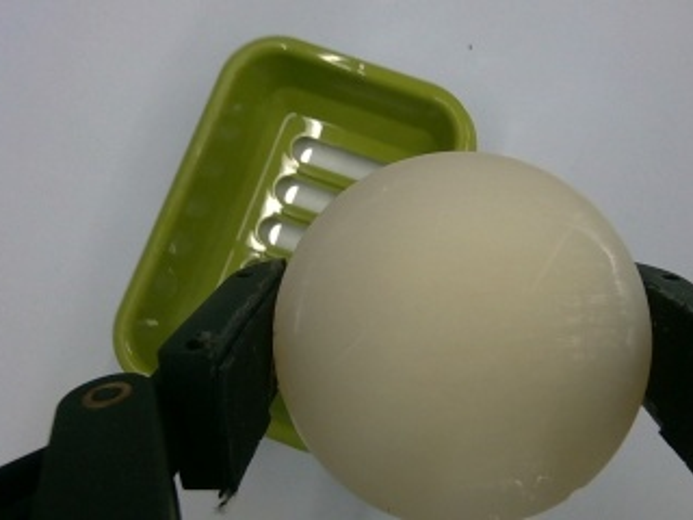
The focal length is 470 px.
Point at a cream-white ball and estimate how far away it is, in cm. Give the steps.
Pixel: (464, 328)
Endpoints: (276, 334), (648, 334)
Apparent size = 648 - 276 = 372 px
Actual size ≈ 6.4 cm
Depth = focal length · actual size / apparent size = 470 · 6.4 / 372 = 8.1 cm
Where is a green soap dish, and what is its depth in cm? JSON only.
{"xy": [315, 115], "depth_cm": 18.9}
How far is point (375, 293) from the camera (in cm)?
7.7
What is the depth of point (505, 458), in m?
0.076
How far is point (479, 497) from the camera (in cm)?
7.6
